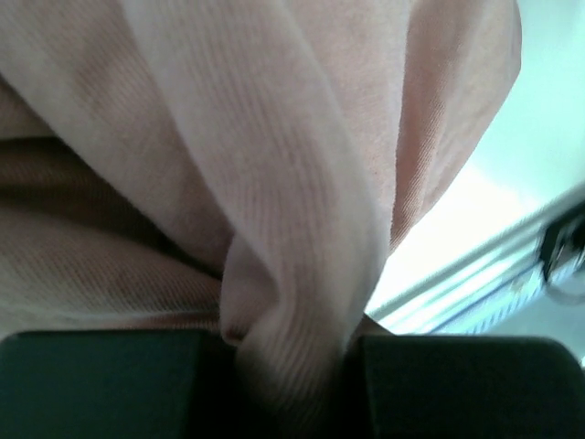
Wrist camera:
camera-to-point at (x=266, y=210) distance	71 millimetres
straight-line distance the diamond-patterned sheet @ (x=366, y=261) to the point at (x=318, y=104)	not found
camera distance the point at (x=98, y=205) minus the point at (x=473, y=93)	-49 millimetres
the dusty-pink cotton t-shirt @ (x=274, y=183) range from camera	71 millimetres
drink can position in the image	not in view
